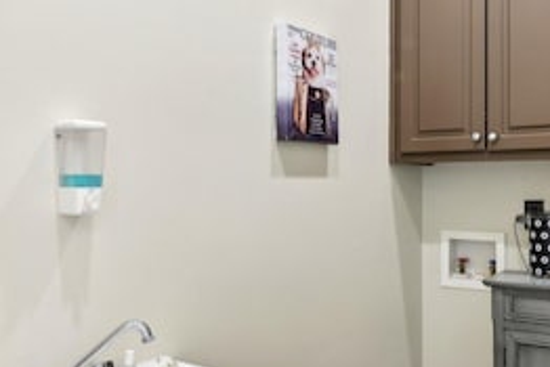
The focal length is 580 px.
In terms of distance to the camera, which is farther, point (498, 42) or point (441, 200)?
point (441, 200)

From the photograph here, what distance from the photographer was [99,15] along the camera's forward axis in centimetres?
156

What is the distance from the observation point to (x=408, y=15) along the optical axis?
2.55 meters

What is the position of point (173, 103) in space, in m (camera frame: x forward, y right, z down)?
(1.72, -0.27, -0.22)

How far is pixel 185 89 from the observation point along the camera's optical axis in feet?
5.76

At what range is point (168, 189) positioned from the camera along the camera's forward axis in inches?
67.4

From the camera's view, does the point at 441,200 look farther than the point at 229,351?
Yes

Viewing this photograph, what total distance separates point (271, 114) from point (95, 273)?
31.1 inches

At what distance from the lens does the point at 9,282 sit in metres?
1.39

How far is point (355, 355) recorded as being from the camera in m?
2.35

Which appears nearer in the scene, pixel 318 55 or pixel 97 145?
pixel 97 145

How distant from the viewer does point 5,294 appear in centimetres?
138

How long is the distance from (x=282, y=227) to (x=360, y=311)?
60 cm

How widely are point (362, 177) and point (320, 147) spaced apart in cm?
30

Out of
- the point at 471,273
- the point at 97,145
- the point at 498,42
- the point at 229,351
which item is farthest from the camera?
the point at 471,273

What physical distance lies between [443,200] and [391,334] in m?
0.70

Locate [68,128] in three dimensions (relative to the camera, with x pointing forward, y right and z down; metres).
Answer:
(1.44, -0.46, -0.12)

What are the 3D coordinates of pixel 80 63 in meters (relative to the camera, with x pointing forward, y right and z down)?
(1.53, -0.46, -0.29)

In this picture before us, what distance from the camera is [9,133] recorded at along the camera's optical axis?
1.39 metres

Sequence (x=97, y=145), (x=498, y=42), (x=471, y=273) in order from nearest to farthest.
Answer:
(x=97, y=145)
(x=498, y=42)
(x=471, y=273)

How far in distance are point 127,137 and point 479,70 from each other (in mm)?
1469

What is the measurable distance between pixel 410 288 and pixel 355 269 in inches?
19.7

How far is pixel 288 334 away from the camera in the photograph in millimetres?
2060
